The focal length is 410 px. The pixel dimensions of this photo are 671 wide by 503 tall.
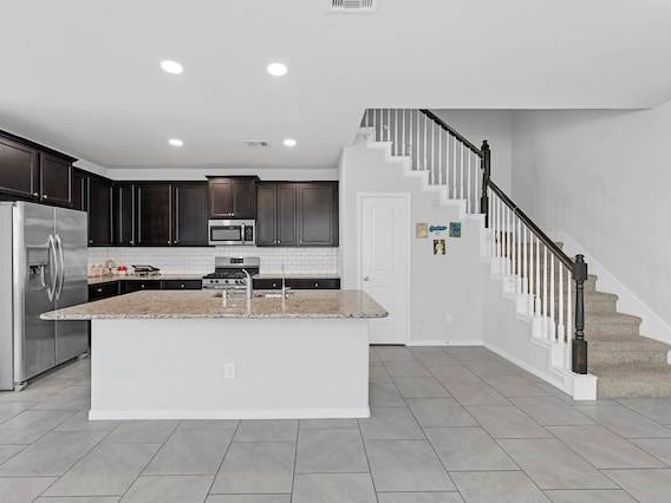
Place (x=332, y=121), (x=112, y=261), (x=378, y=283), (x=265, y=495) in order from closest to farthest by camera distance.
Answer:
(x=265, y=495), (x=332, y=121), (x=378, y=283), (x=112, y=261)

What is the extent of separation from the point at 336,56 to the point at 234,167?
13.5 ft

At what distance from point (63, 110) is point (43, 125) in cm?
72

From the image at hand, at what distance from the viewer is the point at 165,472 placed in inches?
96.5

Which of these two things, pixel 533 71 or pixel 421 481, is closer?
pixel 421 481

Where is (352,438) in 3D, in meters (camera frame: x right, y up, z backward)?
(0.12, -1.33, -2.93)

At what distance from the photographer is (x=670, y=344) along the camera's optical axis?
4198 mm

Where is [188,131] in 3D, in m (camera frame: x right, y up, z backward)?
(-1.72, 1.40, -4.73)

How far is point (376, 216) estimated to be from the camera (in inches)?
223

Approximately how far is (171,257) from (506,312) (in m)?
5.17

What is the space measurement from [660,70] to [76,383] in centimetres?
596

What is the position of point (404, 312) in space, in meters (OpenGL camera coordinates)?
(0.95, -0.84, -5.72)

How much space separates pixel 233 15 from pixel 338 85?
1.19 metres

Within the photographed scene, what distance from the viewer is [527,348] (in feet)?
15.0

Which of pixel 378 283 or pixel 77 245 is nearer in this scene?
pixel 77 245

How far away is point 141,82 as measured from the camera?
3.30 m

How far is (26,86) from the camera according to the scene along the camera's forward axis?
3355 millimetres

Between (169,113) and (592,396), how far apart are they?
481 cm

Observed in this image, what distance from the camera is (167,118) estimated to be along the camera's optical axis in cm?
425

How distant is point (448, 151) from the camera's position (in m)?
5.95

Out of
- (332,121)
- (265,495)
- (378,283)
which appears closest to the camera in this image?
(265,495)

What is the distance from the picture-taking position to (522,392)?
390 centimetres
